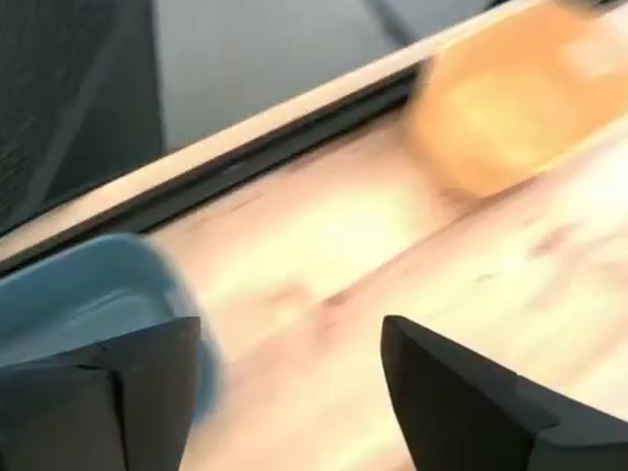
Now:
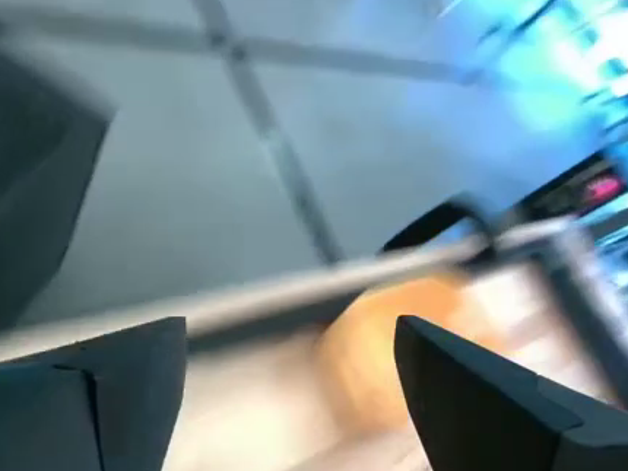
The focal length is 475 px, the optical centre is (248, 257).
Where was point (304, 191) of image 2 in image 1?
[391, 11]
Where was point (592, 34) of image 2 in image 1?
out of view
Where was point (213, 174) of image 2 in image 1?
[286, 24]
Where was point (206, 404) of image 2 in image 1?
[293, 206]
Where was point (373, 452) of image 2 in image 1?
[488, 221]
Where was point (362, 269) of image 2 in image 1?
[447, 33]
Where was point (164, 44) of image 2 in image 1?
out of view
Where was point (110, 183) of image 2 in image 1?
[185, 68]
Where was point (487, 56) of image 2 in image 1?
out of view
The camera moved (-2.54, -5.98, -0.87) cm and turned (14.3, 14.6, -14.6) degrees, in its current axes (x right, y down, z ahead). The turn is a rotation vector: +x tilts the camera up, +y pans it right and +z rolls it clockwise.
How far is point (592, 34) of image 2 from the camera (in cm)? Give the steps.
Same point in image 1: out of view, so can't triangulate
Depth by eye ≈ 370.8 cm
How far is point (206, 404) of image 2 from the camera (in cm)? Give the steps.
Same point in image 1: (293, 206)
Lens distortion: small
Corrected for the turn = (293, 206) rotated by (-14.3, -14.6, 14.6) degrees = (168, 322)
Parallax in y = 322 - 404 = -82 px
Pixels from centre = 322 - 257 = 65 px
Depth = (focal length × move down - pixels from centre × move ahead) / parallax = (475 × (-5.98) - 65 × (-0.87)) / (-82) = (-2840.5 - (-56.55)) / (-82) = -2783.95 / (-82) = 34.0 cm
